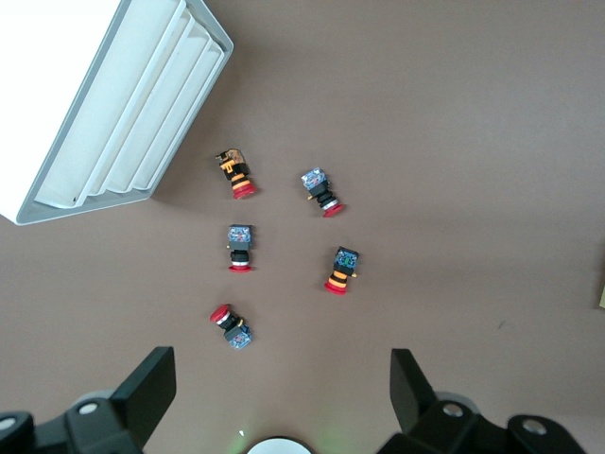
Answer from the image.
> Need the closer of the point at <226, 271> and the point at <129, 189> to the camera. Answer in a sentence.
Looking at the point at <226, 271> and the point at <129, 189>, what sits nearer the lens is the point at <129, 189>.
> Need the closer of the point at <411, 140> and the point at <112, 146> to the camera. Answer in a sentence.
Looking at the point at <411, 140> and the point at <112, 146>, what sits nearer the lens is the point at <112, 146>.
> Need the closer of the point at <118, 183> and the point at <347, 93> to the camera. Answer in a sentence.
Looking at the point at <118, 183> and the point at <347, 93>, what sits nearer the lens is the point at <118, 183>.
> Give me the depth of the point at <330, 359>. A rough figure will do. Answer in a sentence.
Seen from the camera, the point at <330, 359> lies at a depth of 67cm.
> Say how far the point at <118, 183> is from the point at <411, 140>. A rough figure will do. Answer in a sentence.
In the real scene, the point at <118, 183> and the point at <411, 140> are separated by 45cm, point to point.
